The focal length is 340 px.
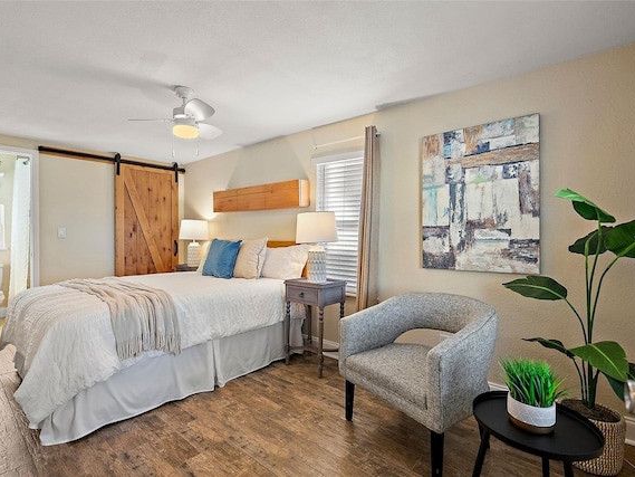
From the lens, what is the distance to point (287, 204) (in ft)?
12.8

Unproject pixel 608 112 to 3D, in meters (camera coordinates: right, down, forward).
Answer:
(1.84, -0.80, 2.15)

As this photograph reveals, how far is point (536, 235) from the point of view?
93.1 inches

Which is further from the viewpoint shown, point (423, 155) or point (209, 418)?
point (423, 155)

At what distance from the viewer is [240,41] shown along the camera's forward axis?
207cm

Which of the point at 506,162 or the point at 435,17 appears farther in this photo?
the point at 506,162

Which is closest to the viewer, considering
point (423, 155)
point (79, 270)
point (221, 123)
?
point (423, 155)

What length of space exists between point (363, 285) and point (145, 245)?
3715mm

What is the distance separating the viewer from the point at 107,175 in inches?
191

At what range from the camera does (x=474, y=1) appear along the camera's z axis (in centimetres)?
172

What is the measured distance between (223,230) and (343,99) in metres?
2.77

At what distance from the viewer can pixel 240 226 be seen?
469 centimetres

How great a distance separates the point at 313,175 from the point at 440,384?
2636 mm

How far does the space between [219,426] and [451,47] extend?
9.26ft

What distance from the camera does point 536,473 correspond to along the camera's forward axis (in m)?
1.78

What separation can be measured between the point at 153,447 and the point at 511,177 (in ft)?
9.59

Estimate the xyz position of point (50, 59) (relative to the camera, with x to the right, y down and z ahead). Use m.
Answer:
(-1.78, -1.19, 2.27)

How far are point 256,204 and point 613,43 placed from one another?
3.46m

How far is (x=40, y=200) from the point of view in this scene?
4255 millimetres

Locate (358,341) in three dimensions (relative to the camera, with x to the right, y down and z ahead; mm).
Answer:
(269, 671, 2221)

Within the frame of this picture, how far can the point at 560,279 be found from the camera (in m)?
2.30

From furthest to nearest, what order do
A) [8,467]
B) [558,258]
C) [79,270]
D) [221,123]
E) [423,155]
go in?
[79,270]
[221,123]
[423,155]
[558,258]
[8,467]

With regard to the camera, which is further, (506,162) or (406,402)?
(506,162)
